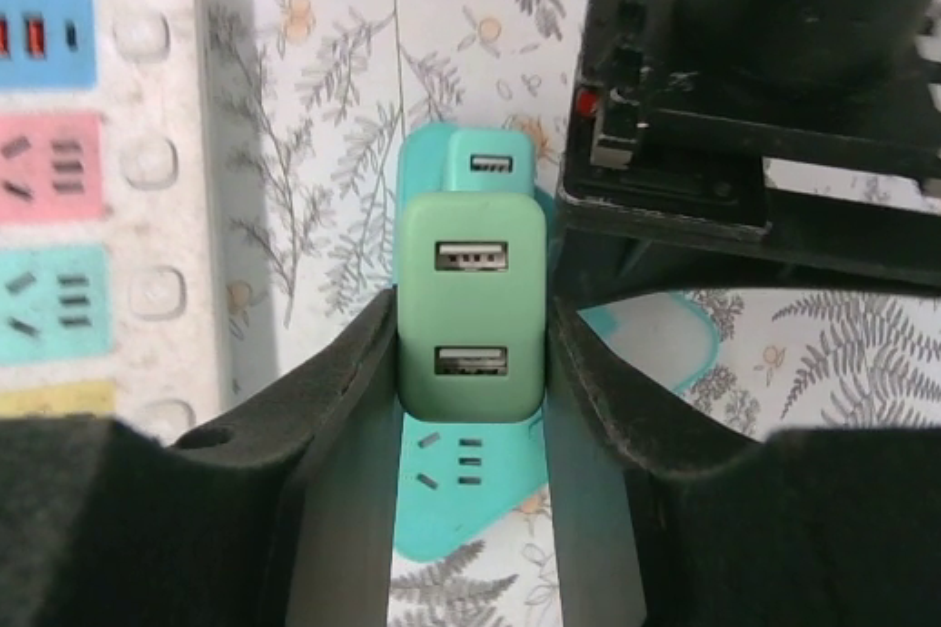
- Would a ruler show the green USB plug at x=473, y=262 as wider than 1 cm? (yes/no)
= yes
- What's the physical length of the green USB plug at x=473, y=262 in cm?
= 3.9
- Which object lies further away from the lens, the green USB plug at x=473, y=262 or the teal plastic socket block at x=49, y=304?
= teal plastic socket block
